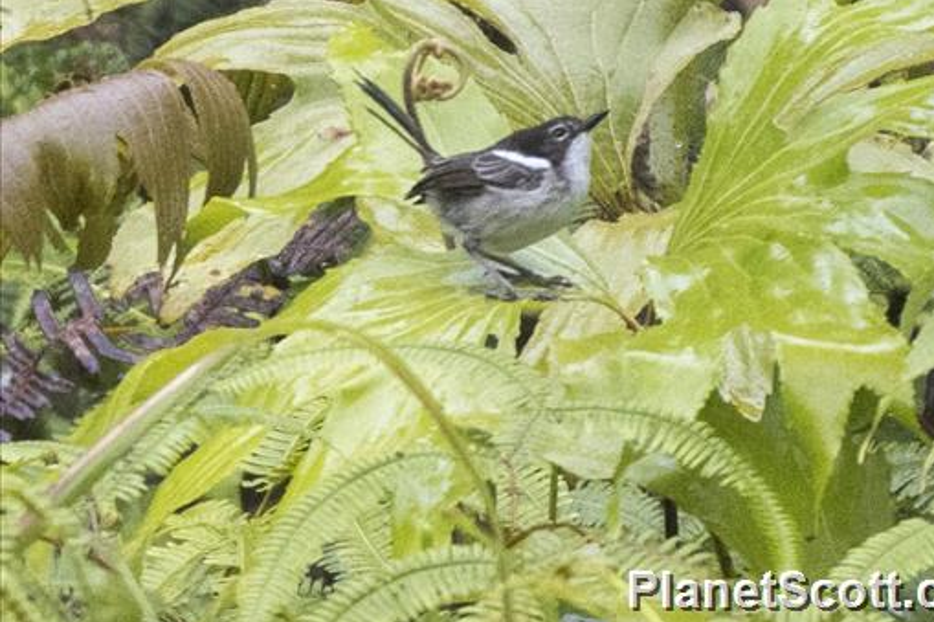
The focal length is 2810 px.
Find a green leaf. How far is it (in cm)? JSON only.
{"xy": [830, 74], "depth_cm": 128.0}
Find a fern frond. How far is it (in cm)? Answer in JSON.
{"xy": [426, 358], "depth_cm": 104.9}
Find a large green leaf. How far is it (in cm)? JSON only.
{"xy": [777, 193], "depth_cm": 120.0}
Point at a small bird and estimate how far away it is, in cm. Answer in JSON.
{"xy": [500, 188], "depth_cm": 128.3}
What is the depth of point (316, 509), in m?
0.988
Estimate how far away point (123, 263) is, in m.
1.396
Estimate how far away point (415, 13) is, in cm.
141.3
